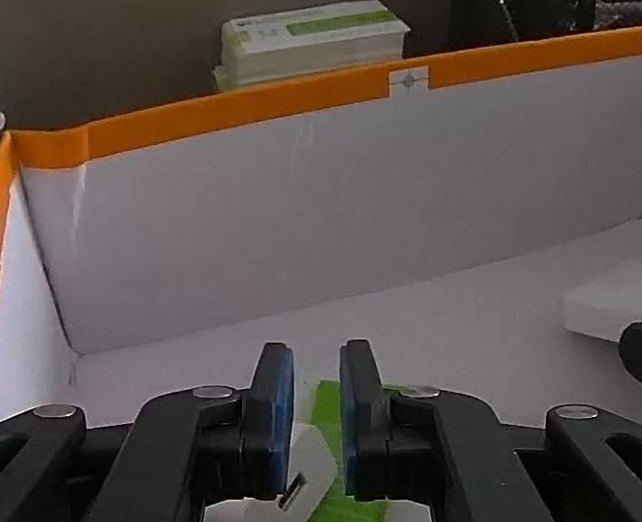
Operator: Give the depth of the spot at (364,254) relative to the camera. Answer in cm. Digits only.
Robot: 29.0
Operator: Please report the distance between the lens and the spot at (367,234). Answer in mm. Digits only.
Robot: 285
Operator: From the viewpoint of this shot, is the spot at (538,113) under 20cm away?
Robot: No
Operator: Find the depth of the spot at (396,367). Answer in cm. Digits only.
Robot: 27.2
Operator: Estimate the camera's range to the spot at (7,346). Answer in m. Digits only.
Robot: 0.178
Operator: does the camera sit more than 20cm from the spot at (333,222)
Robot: Yes
